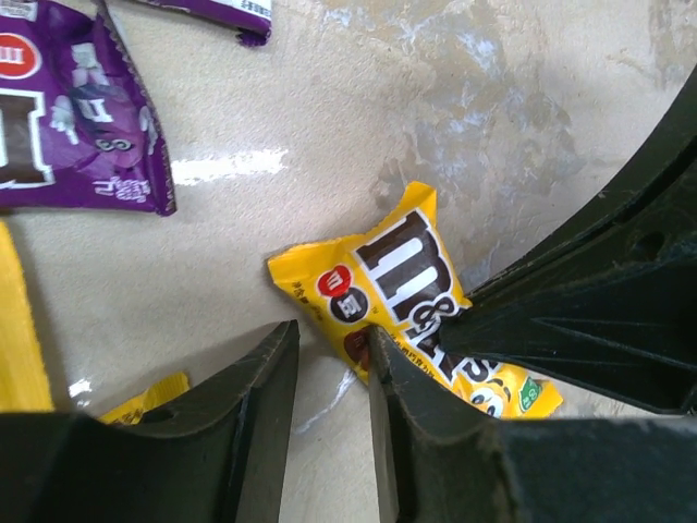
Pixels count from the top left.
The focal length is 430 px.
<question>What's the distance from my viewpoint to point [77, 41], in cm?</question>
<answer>11.0 centimeters from the camera.</answer>
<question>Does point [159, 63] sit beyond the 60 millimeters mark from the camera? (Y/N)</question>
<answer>Y</answer>
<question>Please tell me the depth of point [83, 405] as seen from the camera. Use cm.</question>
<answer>The depth is 12.4 centimeters.</answer>
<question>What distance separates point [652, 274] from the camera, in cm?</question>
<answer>Looks like 11.0 centimeters.</answer>
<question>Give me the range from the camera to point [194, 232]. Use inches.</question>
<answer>Roughly 5.4 inches.</answer>
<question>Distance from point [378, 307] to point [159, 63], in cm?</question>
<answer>It comes to 10.3 centimeters.</answer>
